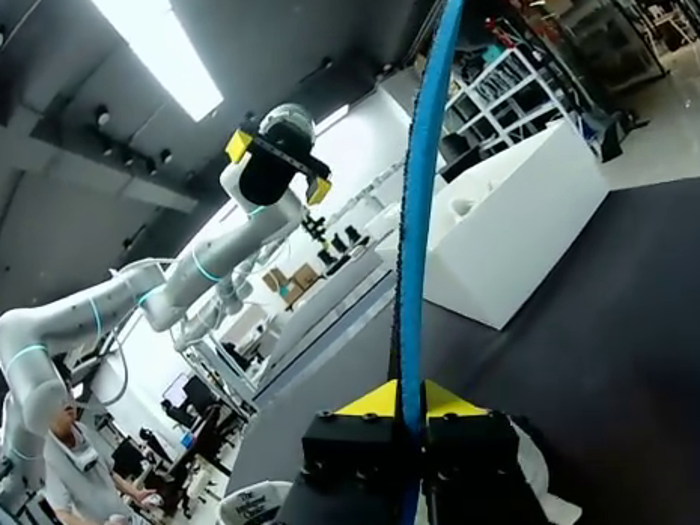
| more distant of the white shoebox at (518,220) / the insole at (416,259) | the white shoebox |
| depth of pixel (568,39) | 2.10 m |
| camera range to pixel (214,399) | 2.12 m |
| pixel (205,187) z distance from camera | 4.60 m |
